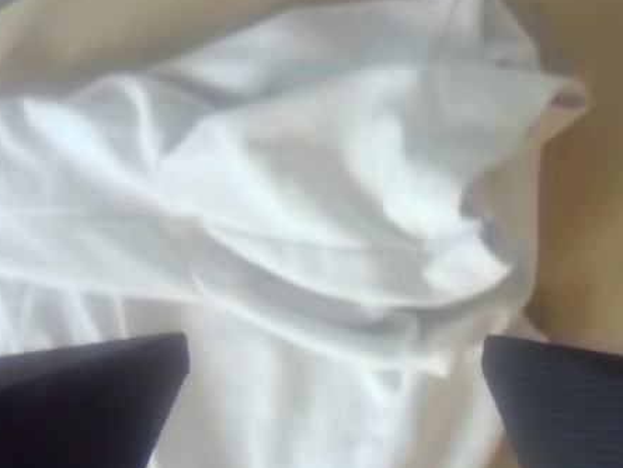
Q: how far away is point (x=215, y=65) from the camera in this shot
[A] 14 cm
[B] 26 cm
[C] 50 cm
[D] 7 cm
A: [B] 26 cm
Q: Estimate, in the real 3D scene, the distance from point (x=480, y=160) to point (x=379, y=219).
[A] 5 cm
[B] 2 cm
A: [A] 5 cm
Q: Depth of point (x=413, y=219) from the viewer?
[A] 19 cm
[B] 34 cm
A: [A] 19 cm
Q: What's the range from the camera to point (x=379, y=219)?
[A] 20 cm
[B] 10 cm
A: [A] 20 cm
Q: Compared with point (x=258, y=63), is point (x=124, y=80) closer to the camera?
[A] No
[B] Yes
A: [A] No
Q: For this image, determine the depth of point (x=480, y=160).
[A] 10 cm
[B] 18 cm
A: [B] 18 cm
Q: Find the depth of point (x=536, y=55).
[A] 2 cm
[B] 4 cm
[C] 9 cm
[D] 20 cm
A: [D] 20 cm
